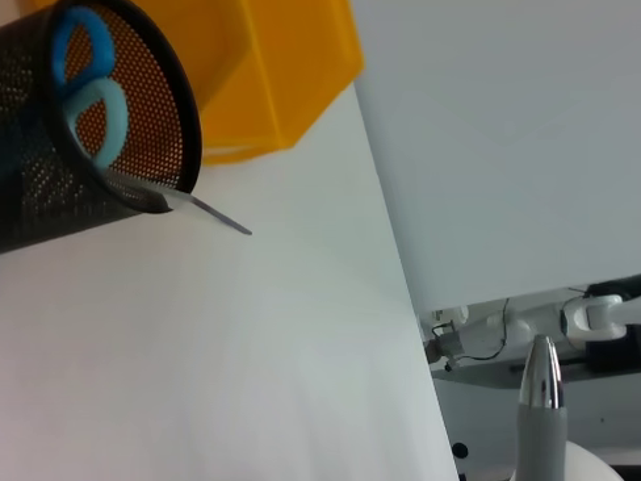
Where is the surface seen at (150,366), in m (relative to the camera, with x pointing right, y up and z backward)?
(-0.089, -0.066, -0.422)

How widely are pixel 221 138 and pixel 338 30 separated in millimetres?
97

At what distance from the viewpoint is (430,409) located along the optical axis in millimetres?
783

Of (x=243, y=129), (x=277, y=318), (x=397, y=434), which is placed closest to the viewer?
(x=243, y=129)

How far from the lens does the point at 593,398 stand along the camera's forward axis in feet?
6.536

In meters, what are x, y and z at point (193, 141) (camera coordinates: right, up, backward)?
(-0.051, 0.040, -0.320)

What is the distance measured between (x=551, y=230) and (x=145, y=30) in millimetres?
541

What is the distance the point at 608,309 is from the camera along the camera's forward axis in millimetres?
1805

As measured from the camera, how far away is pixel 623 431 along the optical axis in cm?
198.0

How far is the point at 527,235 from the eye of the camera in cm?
77.2

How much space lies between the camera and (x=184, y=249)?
1.551ft

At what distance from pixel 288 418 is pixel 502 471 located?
5.689 ft

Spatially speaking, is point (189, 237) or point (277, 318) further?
point (277, 318)

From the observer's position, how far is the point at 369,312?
0.700m

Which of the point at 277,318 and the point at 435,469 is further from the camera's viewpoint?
the point at 435,469

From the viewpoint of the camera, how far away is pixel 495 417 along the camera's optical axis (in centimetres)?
209.8

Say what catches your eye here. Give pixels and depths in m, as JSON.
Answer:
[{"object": "flat grey strip", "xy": [201, 206], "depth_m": 0.476}, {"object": "blue-handled scissors", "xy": [86, 87], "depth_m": 0.257}]

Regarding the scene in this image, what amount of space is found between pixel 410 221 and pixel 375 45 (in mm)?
180
